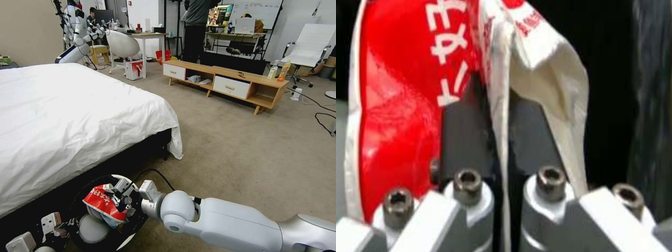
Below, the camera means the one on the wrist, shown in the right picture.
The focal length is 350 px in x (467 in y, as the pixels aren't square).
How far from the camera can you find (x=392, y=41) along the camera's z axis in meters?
0.140

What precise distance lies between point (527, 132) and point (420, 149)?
0.145 feet

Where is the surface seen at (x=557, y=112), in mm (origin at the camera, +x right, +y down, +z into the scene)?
(21, -4, 141)

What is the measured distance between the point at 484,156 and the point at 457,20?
0.054m

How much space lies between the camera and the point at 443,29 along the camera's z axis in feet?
0.453

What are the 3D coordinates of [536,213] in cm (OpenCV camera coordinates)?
(0.8, 1.7, 9.2)

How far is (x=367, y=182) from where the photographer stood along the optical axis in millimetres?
130

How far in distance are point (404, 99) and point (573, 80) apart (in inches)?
2.66

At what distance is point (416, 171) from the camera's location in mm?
130

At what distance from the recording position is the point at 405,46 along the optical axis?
139mm

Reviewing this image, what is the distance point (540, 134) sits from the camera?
112 mm

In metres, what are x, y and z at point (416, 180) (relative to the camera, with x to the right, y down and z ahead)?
(-0.033, 0.015, 0.130)

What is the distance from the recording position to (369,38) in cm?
14.2

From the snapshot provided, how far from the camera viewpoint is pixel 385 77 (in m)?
0.139

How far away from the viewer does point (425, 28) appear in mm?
138
